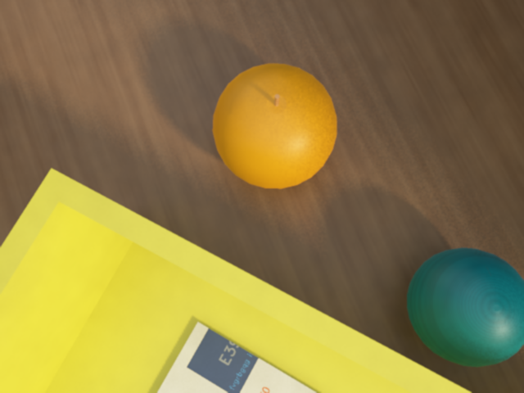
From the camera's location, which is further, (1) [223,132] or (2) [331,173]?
(2) [331,173]

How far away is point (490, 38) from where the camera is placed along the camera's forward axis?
33.2 centimetres

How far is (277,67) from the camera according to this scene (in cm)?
25.9

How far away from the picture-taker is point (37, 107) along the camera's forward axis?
1.051ft

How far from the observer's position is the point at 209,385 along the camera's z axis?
0.905ft

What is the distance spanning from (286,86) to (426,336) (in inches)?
6.27

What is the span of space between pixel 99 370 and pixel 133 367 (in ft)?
0.07

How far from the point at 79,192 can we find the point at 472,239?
0.816 ft

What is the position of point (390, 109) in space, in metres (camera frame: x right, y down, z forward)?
(0.092, -0.062, 0.320)

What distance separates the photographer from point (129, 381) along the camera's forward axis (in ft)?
0.92

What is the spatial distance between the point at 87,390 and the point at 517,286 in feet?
0.84

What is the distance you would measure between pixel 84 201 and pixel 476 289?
0.20 metres

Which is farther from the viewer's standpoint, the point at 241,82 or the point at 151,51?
the point at 151,51

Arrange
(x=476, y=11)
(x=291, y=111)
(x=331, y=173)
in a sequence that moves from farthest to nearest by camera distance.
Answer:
(x=476, y=11)
(x=331, y=173)
(x=291, y=111)

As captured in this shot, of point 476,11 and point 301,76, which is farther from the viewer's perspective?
point 476,11

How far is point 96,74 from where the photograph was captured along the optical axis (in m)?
0.33

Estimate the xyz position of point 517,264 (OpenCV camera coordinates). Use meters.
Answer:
(0.170, 0.046, 0.298)

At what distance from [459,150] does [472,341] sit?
13.9 cm

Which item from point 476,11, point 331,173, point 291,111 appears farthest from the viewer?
point 476,11

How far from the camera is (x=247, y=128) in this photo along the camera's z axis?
24.7 centimetres

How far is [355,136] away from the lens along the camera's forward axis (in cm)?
31.6

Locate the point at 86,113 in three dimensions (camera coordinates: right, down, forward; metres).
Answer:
(-0.125, -0.059, 0.320)

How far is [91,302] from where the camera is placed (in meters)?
0.28
